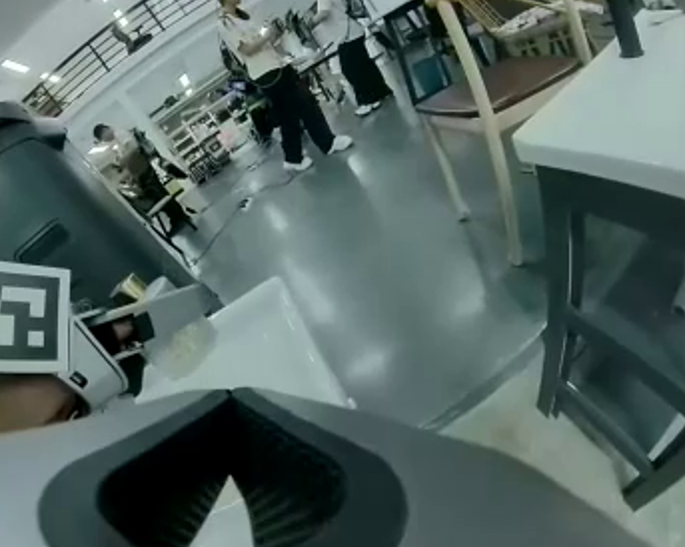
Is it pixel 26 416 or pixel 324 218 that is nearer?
pixel 26 416

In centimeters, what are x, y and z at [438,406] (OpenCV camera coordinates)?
(22.4, 29.3, 68.8)

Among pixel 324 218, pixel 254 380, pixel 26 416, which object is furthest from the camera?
pixel 324 218

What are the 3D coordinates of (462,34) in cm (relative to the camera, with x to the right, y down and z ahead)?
(27.3, -45.0, 51.6)

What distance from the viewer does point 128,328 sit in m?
0.169

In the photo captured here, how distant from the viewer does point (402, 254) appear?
3.760 feet

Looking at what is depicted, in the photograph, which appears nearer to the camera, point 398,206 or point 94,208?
point 94,208

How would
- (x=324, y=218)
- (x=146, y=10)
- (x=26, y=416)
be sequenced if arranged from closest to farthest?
(x=26, y=416) < (x=324, y=218) < (x=146, y=10)

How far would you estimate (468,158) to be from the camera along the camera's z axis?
1.409 metres

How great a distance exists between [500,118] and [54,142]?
99.3 centimetres

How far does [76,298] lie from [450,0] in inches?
38.06

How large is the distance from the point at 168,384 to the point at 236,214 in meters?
2.269

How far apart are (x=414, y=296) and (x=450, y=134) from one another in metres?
1.177

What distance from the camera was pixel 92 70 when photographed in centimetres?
326.6

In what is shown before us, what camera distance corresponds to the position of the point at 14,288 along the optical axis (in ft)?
0.332

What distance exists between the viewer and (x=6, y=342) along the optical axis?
9.3 centimetres

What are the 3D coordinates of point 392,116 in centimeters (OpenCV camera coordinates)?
(47.6, -127.5, 241.9)

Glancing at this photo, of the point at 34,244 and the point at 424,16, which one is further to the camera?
the point at 424,16

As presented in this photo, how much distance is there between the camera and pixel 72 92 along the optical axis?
3257 mm

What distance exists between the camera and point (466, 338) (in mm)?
787

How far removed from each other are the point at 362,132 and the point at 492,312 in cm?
214.1

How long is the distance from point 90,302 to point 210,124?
472.4 cm

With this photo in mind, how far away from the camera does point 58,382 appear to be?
12.1 centimetres
